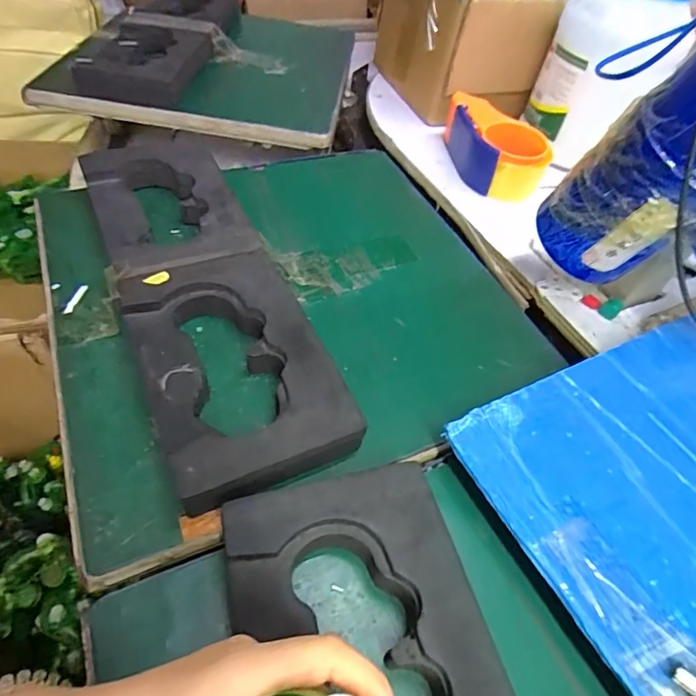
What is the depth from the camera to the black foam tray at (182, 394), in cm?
37.3
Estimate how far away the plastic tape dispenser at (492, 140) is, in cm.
59.6
